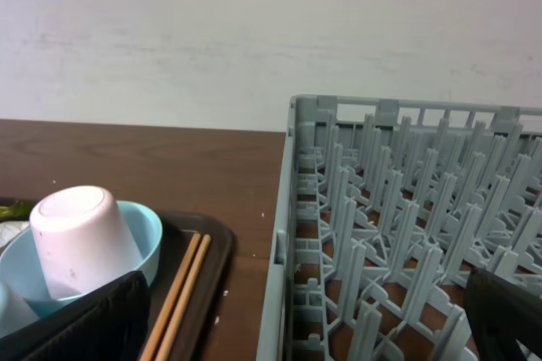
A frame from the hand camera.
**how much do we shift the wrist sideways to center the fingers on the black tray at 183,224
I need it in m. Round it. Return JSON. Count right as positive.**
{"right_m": -0.13}

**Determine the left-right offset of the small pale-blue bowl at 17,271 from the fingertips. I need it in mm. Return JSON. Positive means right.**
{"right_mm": -222}

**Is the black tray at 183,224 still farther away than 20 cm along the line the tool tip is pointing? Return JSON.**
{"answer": true}

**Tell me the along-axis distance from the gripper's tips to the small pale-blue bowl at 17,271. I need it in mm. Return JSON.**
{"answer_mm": 127}

